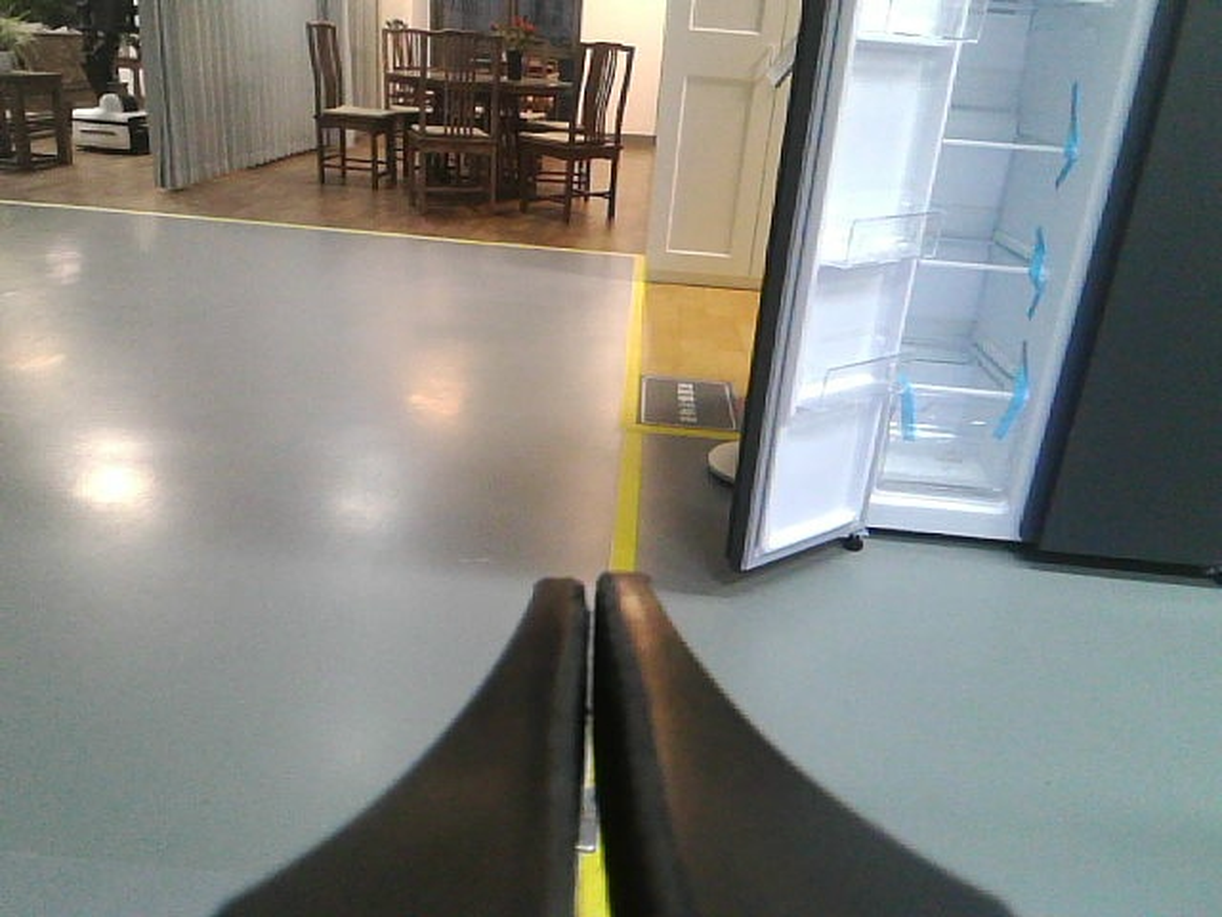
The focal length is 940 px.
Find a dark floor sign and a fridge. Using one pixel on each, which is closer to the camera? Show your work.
Dark floor sign: at (673, 402), depth ≈ 284.9 cm
Fridge: at (961, 163), depth ≈ 225.6 cm
Depths: 225.6 < 284.9
Closer to the camera: fridge
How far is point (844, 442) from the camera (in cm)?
190.6
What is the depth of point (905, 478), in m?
2.131
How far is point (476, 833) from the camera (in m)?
0.065
